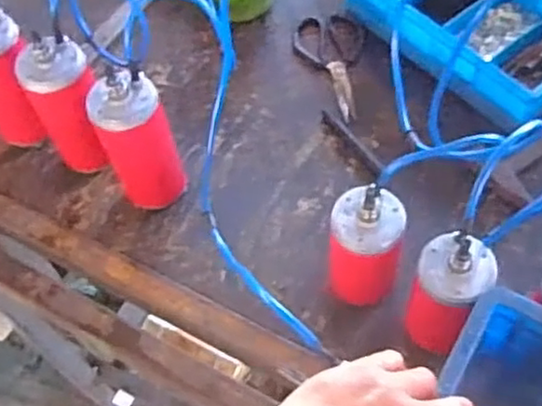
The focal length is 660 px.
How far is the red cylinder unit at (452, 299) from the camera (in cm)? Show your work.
Opposite edges: (481, 239), (410, 344)
Actual size ~ 12.9 cm
Size in pixels = sqrt((481 - 410)**2 + (344 - 239)**2) = 127 px
Depth = focal length * actual size / size in pixels = 660 * 12.9 / 127 = 67.0 cm
